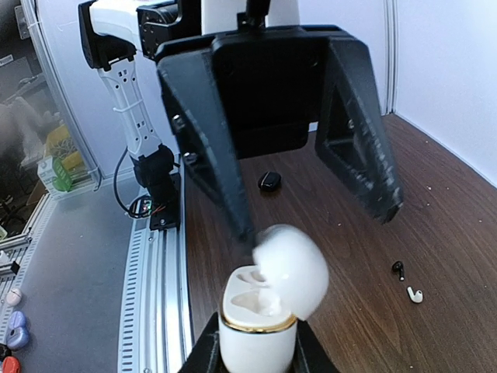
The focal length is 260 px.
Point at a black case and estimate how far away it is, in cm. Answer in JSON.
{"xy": [269, 181], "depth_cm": 57.1}
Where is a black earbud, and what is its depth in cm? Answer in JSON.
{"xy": [397, 269], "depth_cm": 35.9}
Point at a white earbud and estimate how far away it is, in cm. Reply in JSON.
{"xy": [415, 295], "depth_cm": 31.3}
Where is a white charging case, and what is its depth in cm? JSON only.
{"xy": [256, 342], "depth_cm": 6.2}
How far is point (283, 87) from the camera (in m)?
0.119
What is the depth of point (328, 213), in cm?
49.3
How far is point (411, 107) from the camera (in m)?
0.727
